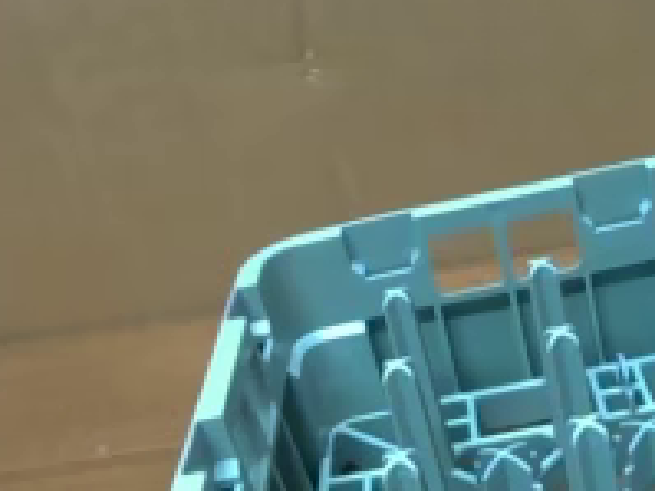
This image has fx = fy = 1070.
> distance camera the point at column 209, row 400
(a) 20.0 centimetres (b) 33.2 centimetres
b
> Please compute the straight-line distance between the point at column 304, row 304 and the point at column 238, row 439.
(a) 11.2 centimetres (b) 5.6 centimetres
a
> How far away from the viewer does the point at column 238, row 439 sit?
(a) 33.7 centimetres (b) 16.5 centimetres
a
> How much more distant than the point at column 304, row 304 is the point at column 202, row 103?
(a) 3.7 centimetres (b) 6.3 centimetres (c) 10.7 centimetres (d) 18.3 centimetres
d
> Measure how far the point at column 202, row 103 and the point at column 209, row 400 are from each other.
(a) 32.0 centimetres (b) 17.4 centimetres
a
